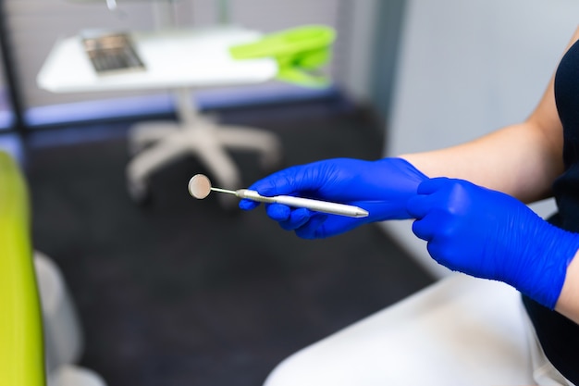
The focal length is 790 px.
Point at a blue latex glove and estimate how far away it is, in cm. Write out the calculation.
Location: (339, 188)
Endpoints: (240, 206), (425, 179)
Apparent size = sqrt((425 - 240)**2 + (206 - 179)**2) = 187 px
Actual size ~ 20.0 cm
Distance = focal length * actual size / apparent size = 790 * 20.0 / 187 = 84.5 cm
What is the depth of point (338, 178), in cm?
84.1
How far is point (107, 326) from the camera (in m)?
1.213
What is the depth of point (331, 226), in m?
0.865
